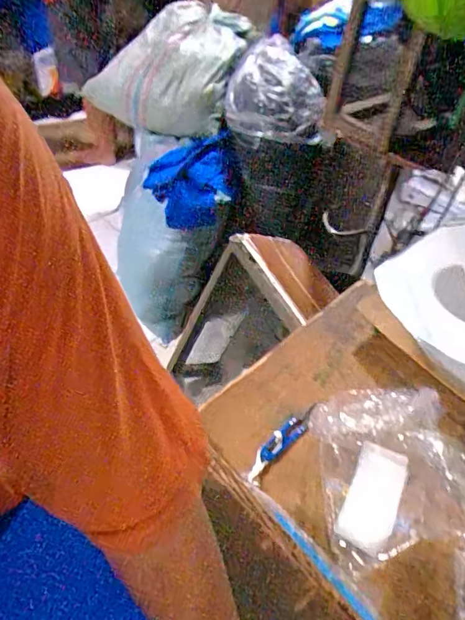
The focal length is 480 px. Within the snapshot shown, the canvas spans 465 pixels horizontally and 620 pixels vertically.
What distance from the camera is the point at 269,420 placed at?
0.733 m

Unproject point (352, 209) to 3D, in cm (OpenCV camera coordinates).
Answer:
(42.7, -36.1, 169.6)

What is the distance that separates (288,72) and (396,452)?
127.6cm

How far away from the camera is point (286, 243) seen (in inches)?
55.21

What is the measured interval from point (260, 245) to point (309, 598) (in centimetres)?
94.7

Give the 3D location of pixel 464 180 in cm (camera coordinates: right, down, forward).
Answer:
(51.0, -28.6, 104.7)

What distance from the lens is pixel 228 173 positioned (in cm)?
152.9

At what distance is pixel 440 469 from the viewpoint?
0.607m

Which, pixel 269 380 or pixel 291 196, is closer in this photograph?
pixel 269 380

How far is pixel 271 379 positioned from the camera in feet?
2.459

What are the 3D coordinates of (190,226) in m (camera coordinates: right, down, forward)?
(-0.142, -0.282, 1.604)

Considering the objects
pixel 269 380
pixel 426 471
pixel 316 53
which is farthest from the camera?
pixel 316 53

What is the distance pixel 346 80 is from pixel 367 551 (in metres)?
1.540

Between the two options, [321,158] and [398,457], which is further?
[321,158]

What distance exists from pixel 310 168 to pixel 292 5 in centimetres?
123.6

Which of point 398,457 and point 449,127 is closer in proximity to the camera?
point 398,457

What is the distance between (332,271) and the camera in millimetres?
1870

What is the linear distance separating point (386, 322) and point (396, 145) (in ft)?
2.894

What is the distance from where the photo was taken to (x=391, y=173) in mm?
1498

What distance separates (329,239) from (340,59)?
2.061 feet

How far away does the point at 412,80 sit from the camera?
4.586 ft

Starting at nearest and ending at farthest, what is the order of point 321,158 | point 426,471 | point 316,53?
point 426,471, point 321,158, point 316,53

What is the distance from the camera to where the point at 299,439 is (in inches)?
26.21
